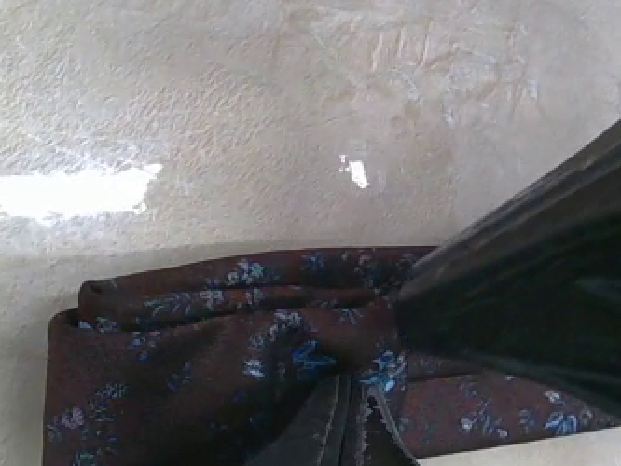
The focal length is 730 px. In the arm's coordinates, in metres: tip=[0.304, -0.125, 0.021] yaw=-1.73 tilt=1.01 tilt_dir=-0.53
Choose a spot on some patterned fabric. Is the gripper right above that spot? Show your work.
Patterned fabric: pixel (181, 366)
Spot straight below the gripper: (320, 392)
Gap right in the picture: about -0.036 m
Gap up in the picture: about 0.007 m
Picture right, in the arm's axes = (cos(yaw), sin(yaw)) = (cos(-1.73), sin(-1.73)) = (-0.159, -0.987)
Picture up, in the arm's axes = (-sin(yaw), cos(yaw)) = (0.987, -0.159)
Move = gap right * picture right + gap up * picture up = -0.036 * (-0.159, -0.987) + 0.007 * (0.987, -0.159) = (0.013, 0.034) m
Target = tip + move = (0.304, -0.125) + (0.013, 0.034) = (0.317, -0.091) m
Length of the move = sqrt(0.013^2 + 0.034^2) = 0.036 m
Lined up (within 0.02 m)? 0.036 >= 0.02, so no
